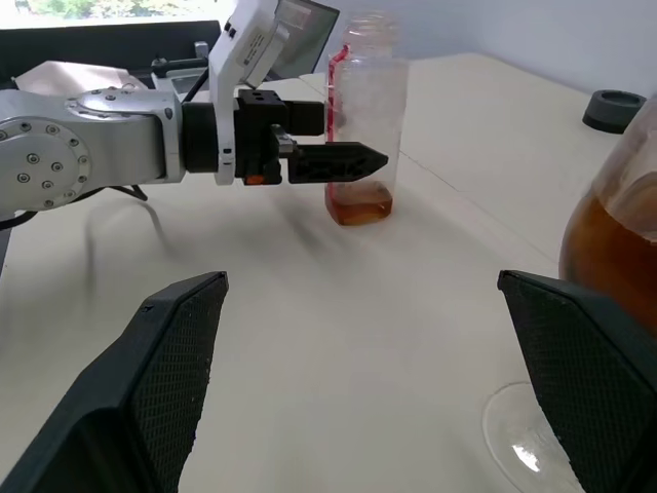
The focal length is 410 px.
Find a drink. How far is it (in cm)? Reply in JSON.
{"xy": [361, 202], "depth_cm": 35.0}
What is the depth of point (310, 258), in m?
0.337
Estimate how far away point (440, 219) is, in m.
0.382
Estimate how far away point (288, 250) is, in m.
0.344
